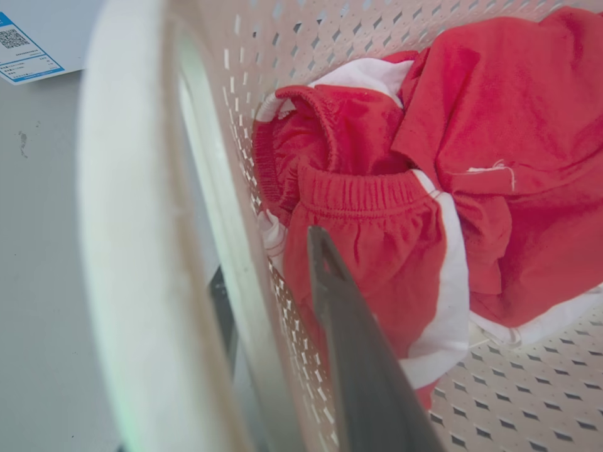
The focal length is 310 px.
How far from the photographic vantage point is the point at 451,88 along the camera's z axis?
215 mm

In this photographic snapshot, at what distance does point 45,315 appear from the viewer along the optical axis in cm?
38.8

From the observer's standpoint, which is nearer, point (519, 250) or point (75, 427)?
point (519, 250)

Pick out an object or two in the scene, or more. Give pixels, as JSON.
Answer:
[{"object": "white handle", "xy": [123, 251]}, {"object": "basket", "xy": [581, 389]}]

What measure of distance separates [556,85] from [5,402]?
666 mm

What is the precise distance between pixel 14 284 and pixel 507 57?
591 mm

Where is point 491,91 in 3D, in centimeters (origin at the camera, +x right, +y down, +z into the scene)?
(13.2, -9.4, 21.0)

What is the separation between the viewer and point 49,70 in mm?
375

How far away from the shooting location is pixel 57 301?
0.39m

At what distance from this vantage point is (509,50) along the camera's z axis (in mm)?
209

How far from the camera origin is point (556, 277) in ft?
0.69

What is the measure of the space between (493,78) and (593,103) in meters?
0.08

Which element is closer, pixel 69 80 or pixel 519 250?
pixel 519 250

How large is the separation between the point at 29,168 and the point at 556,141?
0.59 meters

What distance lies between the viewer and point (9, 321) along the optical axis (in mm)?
381

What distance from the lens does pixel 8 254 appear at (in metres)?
0.39

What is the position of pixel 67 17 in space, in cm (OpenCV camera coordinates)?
(-25.4, -22.7, 30.6)
